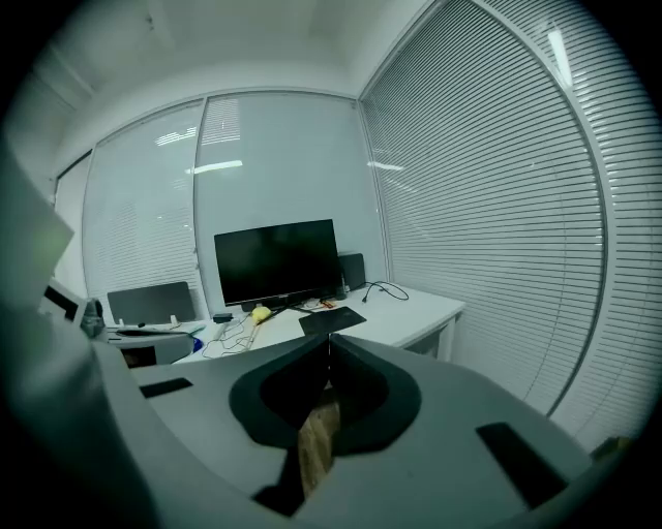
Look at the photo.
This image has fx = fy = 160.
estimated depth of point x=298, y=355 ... 8 cm
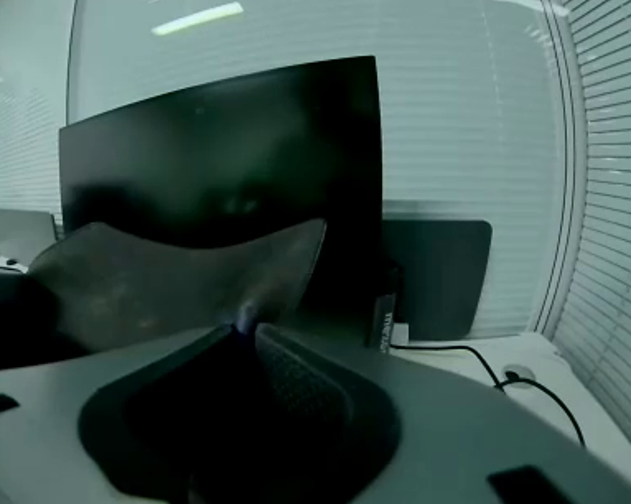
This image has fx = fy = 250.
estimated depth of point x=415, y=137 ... 42 cm
